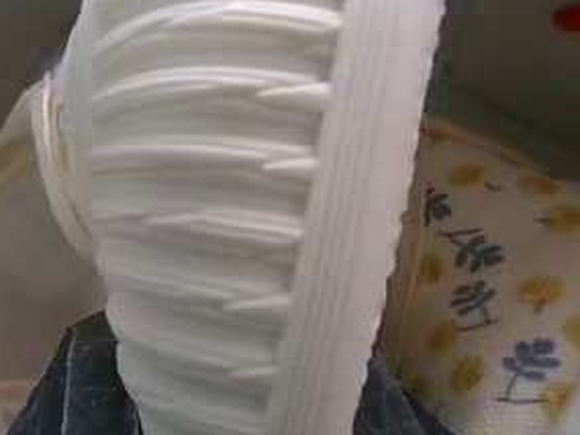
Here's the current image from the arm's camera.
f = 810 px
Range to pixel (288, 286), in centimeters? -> 5.9 cm
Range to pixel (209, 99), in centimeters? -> 6.1 cm
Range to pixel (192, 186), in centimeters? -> 6.1 cm
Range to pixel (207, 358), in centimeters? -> 6.0 cm
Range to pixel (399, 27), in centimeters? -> 6.1 cm
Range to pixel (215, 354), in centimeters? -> 6.0 cm
